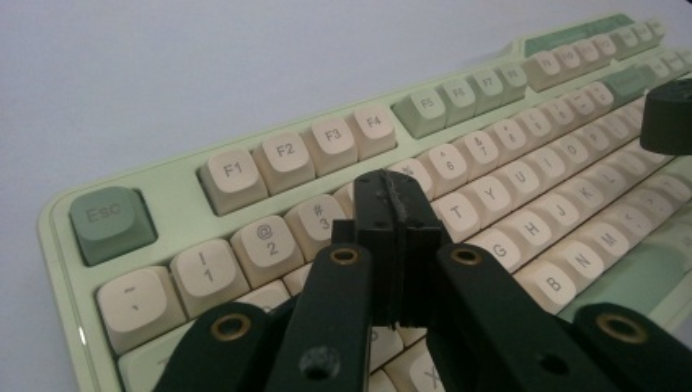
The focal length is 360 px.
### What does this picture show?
It shows a black gripper in front of a pale green keyboard with cream and green keys on a light surface.

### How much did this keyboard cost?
Can't tell from the photo.

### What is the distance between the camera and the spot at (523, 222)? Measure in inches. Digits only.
5

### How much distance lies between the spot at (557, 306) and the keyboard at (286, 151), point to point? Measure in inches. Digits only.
4

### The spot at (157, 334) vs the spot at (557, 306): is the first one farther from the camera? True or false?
False.

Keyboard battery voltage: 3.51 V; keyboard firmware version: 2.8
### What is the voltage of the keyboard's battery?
The keyboard's battery voltage is 3.51 V.

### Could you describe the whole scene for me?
A pale green keyboard with cream and green keycaps lies at an angle on a plain, light surface. Black gripper jaws with brass-colored rings at their joints reach in from the bottom and cover some of the keys. Another dark object pokes in at the right edge.

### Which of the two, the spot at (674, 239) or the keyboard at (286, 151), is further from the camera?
spot at (674, 239)

